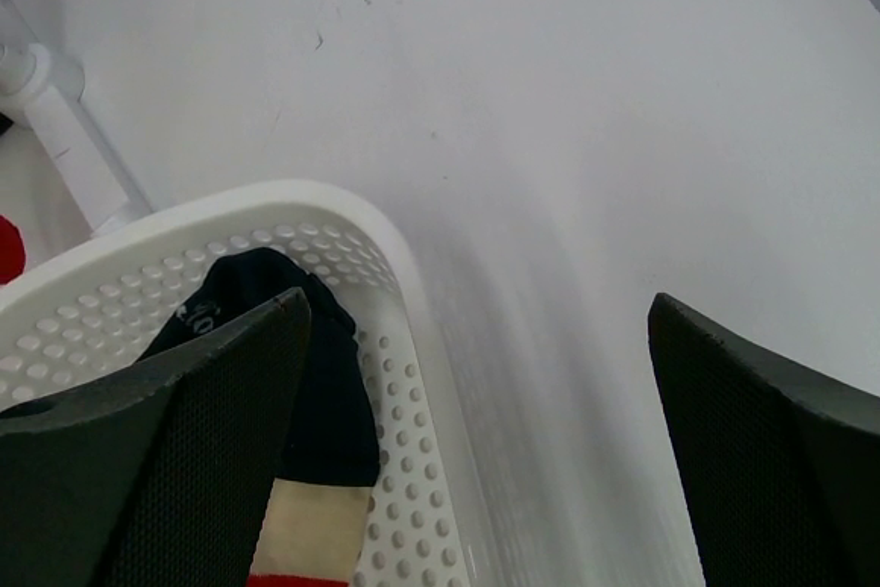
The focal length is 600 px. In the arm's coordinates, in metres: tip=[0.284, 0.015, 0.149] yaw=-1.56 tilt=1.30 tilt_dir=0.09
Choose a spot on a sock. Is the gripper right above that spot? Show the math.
Sock: pixel (311, 537)
Spot straight below the gripper: (566, 393)
Offset right in the picture ≈ -0.107 m
Offset up in the picture ≈ -0.060 m
Picture right, in the arm's axes = (cos(yaw), sin(yaw)) = (cos(-1.56), sin(-1.56)) = (0.011, -1.000)
Picture up, in the arm's axes = (-sin(yaw), cos(yaw)) = (1.000, 0.011)
Move = offset right × picture right + offset up × picture up = -0.107 × (0.011, -1.000) + (-0.060) × (1.000, 0.011) = (-0.061, 0.106) m
New position = tip + move = (0.284, 0.015) + (-0.061, 0.106) = (0.223, 0.121) m
Distance to move = √((-0.061)² + 0.106²) = 0.122 m
Lined up (within 0.02 m)? 0.122 ≥ 0.02, so no
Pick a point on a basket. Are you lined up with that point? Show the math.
Basket: pixel (79, 317)
Spot straight below the gripper: (566, 393)
Offset right in the picture ≈ -0.218 m
Offset up in the picture ≈ 0.033 m
Picture right, in the arm's axes = (cos(yaw), sin(yaw)) = (cos(-1.56), sin(-1.56)) = (0.011, -1.000)
Picture up, in the arm's axes = (-sin(yaw), cos(yaw)) = (1.000, 0.011)
Move = offset right × picture right + offset up × picture up = -0.218 × (0.011, -1.000) + 0.033 × (1.000, 0.011) = (0.031, 0.218) m
New position = tip + move = (0.284, 0.015) + (0.031, 0.218) = (0.315, 0.233) m
Distance to move = √(0.031² + 0.218²) = 0.220 m
Lined up (within 0.02 m)? 0.220 ≥ 0.02, so no
